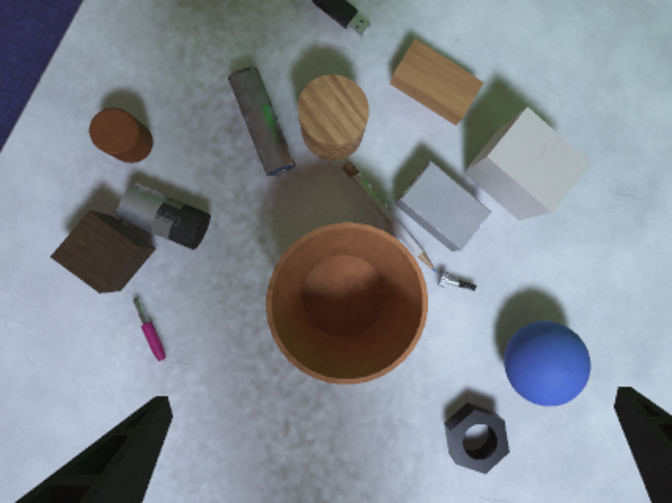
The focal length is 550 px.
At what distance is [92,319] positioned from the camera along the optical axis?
1.248 ft

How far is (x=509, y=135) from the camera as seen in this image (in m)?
0.329

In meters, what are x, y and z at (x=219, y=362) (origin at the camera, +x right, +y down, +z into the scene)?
(-0.077, 0.075, 0.381)

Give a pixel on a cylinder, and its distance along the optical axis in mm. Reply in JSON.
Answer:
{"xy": [332, 117], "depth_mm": 336}

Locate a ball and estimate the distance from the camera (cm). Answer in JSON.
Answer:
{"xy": [546, 363], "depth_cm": 33.0}

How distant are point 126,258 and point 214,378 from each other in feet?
0.324

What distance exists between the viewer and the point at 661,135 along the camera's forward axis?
0.391m

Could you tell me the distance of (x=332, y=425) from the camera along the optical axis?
1.250ft

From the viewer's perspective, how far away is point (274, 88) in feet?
1.270

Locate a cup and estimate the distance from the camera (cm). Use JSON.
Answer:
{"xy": [347, 304], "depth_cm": 37.9}

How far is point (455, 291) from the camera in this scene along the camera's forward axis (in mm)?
385

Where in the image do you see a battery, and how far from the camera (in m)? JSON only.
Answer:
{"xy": [164, 216], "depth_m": 0.357}

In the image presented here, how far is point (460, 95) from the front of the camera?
36.9 centimetres

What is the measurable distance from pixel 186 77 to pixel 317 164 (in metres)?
0.106

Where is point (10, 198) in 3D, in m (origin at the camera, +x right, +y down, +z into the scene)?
(-0.210, -0.035, 0.382)

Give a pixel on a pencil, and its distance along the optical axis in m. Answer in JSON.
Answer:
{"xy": [387, 214], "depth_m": 0.378}

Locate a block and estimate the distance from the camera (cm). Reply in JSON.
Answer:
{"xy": [443, 208], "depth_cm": 35.5}

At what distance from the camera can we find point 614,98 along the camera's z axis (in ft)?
1.284

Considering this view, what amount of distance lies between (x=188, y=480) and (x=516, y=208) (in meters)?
0.289
